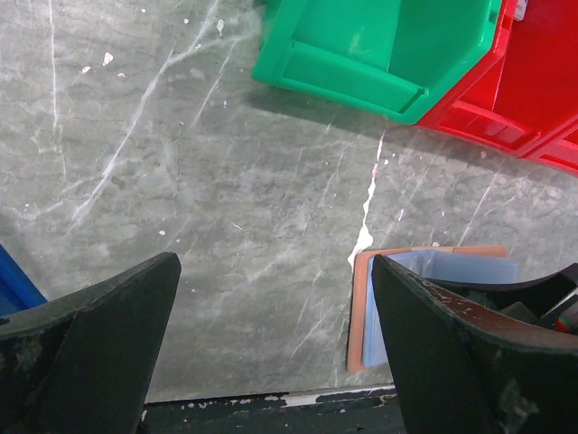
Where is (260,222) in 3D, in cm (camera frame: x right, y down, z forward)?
(-1.9, 0.2, 24.6)

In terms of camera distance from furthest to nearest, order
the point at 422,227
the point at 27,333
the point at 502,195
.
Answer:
the point at 502,195, the point at 422,227, the point at 27,333

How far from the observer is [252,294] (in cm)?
25.3

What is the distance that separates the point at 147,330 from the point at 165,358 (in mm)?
131

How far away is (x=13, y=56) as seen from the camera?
0.175 metres

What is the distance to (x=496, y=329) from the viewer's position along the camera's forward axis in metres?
0.075

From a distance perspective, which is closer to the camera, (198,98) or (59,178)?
(59,178)

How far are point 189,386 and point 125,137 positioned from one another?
0.172 metres

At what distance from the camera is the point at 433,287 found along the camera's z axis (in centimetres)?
11.2

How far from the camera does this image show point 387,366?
12.70 inches

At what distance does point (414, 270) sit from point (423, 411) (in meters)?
0.214

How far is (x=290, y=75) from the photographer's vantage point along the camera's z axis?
0.652 feet

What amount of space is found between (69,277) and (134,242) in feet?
0.131

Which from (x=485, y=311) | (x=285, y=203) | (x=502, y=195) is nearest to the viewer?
(x=485, y=311)

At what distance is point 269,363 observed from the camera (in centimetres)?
27.0

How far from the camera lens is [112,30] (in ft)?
0.623

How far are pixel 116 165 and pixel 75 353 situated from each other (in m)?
0.145

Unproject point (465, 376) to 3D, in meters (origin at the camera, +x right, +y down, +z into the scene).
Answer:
(0.040, 0.035, 0.079)

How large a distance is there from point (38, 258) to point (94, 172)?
5.7 cm

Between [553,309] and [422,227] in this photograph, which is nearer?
[553,309]

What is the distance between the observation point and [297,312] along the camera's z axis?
0.271 metres

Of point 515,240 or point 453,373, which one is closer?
point 453,373

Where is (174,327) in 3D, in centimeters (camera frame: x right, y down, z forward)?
(-7.5, 7.2, 23.4)
